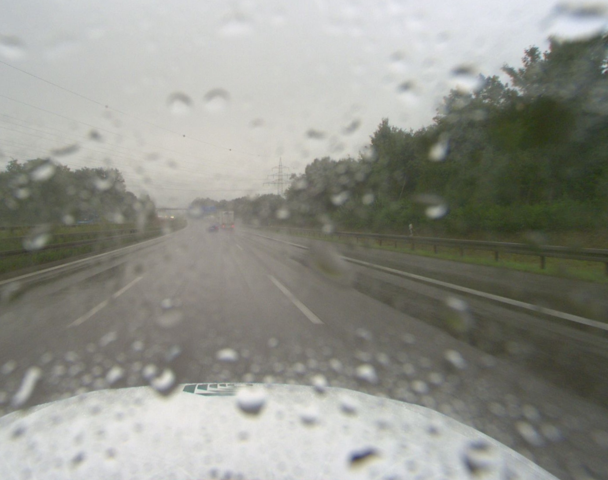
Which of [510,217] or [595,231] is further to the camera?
[510,217]

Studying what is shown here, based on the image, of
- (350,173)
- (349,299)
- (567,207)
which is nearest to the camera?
(349,299)

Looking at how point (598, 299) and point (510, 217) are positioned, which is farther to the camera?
point (510, 217)

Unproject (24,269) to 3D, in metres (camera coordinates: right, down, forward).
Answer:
(-9.54, 1.02, 12.99)

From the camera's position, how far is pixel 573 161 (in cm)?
2280

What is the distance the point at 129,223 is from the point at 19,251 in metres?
31.3

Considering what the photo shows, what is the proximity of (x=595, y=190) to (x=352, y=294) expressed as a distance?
55.6 ft

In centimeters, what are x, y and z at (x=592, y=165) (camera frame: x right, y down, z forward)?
(1267, -347, 2272)

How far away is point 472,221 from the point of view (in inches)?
1019

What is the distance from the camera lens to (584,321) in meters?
7.28

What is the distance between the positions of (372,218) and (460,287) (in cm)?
2980

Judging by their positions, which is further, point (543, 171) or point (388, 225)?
point (388, 225)

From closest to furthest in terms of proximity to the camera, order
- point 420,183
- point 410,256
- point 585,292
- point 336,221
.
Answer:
point 585,292 < point 410,256 < point 420,183 < point 336,221

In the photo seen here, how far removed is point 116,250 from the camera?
928 inches

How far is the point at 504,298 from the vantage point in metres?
8.91

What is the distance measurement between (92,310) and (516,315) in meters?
6.85

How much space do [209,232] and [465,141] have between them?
30.9 meters

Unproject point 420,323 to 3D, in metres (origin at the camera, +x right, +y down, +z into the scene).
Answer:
(1.59, 1.18, 6.84)

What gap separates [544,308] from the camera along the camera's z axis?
8.09 m

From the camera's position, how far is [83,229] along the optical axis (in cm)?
2471

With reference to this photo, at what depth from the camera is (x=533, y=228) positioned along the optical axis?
71.4 ft

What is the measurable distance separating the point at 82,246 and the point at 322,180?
4120 cm

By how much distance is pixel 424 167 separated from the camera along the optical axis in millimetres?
36367
